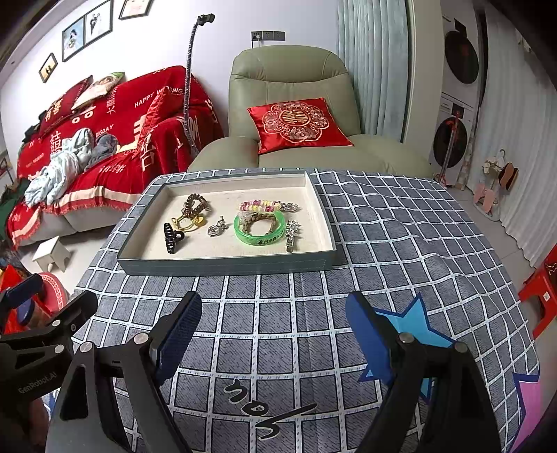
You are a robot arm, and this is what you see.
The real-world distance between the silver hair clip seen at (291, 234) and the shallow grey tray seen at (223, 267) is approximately 10.6 cm.
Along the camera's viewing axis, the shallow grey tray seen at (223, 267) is 24.6 cm out.
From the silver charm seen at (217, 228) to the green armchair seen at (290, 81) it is 114.4 cm.
